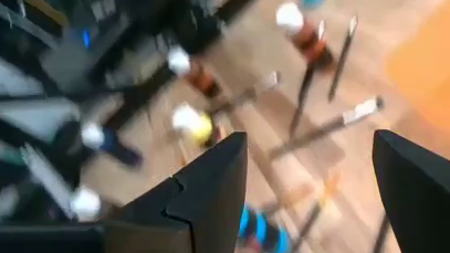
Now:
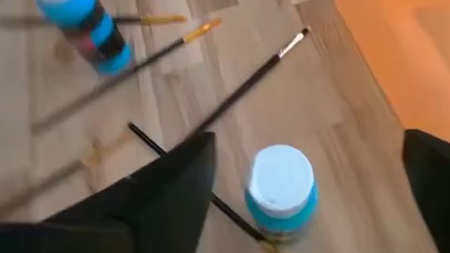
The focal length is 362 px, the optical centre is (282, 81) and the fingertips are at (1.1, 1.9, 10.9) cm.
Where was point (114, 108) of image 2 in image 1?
out of view
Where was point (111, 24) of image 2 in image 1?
[264, 222]
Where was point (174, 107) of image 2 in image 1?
out of view
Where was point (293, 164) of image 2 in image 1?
out of view
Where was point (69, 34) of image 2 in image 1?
[241, 246]
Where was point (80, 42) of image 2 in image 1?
[249, 247]
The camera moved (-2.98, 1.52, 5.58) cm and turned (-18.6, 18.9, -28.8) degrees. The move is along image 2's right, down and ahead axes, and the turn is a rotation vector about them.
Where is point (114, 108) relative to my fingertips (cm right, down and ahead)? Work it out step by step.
Match in image 1: out of view, so can't triangulate
Estimated depth ~ 26.9 cm
Right of the camera = (x - centre x) * depth / focal length = (114 - 282) * 26.9 / 362 = -12.5 cm
Down from the camera = (y - centre y) * depth / focal length = (108 - 81) * 26.9 / 362 = 2.0 cm
Offset = (right, down, depth) - fingertips = (-12.5, 2.0, 26.9) - (1.1, 1.9, 10.9) = (-13.6, 0.1, 16.0) cm
If I closed now, would that point be between the fingertips? no
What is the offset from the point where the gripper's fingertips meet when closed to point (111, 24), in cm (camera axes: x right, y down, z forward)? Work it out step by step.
Match in image 1: (264, 222)
Lens distortion: small
Without the rotation = (264, 222) rotated by (18.6, -18.9, 28.8) degrees = (106, 52)
Parallax in y = 52 - 24 = 28 px
Pixels from centre = 52 - 81 = -29 px
Depth = (focal length * move down - pixels from centre * move ahead) / parallax = (362 * 1.52 - (-29) * 5.58) / 28 = (550.24 - (-161.82)) / 28 = 712.06 / 28 = 25.4 cm
Right of the camera ~ -12.2 cm
Down from the camera ~ -4.0 cm
Offset = (right, down, depth) - fingertips = (-12.2, -4.0, 25.4) - (1.1, 1.9, 10.9) = (-13.3, -5.9, 14.5) cm
If I closed now, would that point be between the fingertips? no
